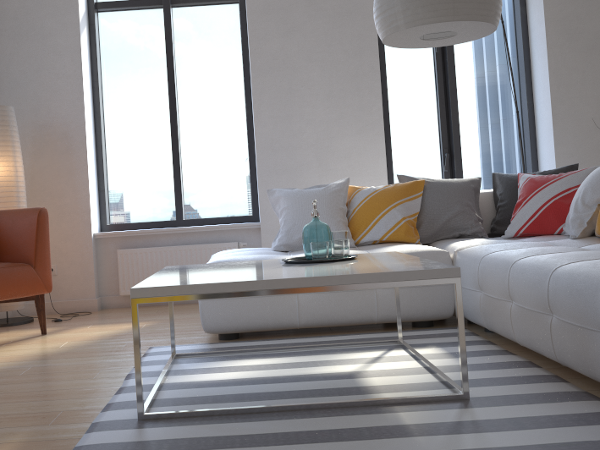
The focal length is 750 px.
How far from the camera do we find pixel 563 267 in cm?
274

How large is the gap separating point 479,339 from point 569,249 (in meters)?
0.62

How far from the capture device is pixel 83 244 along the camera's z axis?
5685 millimetres

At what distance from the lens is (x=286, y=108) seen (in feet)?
19.0

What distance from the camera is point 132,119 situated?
616 cm

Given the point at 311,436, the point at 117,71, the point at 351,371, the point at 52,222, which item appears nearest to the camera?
the point at 311,436

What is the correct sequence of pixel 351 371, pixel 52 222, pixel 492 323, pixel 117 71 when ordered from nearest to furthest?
pixel 351 371
pixel 492 323
pixel 52 222
pixel 117 71

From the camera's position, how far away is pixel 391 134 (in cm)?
630

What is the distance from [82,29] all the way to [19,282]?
91.7 inches

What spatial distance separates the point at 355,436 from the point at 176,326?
103 inches

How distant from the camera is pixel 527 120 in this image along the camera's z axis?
20.6 ft

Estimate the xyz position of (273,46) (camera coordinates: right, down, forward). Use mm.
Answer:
(-203, -1380, 5764)

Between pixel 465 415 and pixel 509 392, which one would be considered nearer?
pixel 465 415

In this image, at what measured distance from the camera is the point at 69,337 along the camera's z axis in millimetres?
4453

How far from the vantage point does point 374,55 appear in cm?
582

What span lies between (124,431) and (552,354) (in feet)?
5.06

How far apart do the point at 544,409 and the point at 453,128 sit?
4.10 m

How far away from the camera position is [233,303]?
155 inches

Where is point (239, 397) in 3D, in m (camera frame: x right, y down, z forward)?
(-0.22, 0.62, 2.69)

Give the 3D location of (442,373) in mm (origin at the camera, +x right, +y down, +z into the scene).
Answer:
(523, 548, 2846)

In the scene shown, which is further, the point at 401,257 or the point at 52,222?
the point at 52,222

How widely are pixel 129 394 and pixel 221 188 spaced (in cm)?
351
